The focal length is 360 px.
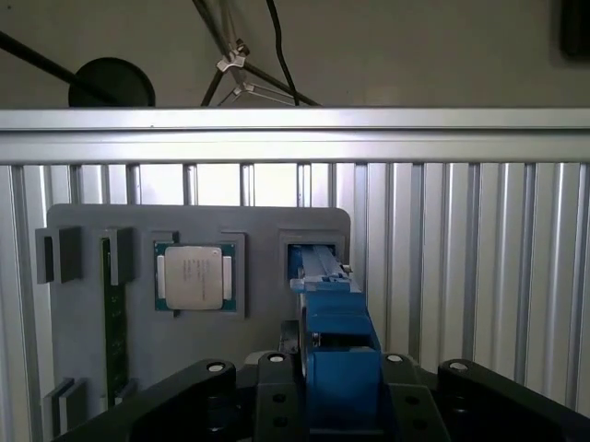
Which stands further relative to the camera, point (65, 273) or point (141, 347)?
point (141, 347)

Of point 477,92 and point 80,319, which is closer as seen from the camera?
point 80,319

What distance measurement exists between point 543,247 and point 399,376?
8.92 inches

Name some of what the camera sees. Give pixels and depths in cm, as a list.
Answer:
- blue-framed disk (339, 354): 9.4 cm
- memory stick (114, 323): 23.9 cm

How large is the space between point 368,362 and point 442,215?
188 mm

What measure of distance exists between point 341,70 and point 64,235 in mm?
963

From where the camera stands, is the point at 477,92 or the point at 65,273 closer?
the point at 65,273

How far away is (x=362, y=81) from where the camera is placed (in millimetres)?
1039

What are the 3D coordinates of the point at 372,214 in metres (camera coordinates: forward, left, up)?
(0.255, -0.054, 0.006)

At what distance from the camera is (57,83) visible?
3.473 ft

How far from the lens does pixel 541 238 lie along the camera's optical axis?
25.9 cm

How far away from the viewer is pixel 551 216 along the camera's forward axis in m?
0.258

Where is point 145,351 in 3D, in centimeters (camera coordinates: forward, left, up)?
(25.4, 10.7, -9.1)

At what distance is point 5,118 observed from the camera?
24.5cm

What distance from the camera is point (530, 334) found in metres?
0.264

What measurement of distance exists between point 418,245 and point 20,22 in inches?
51.71

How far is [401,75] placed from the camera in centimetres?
103.9

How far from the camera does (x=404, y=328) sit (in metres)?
0.262
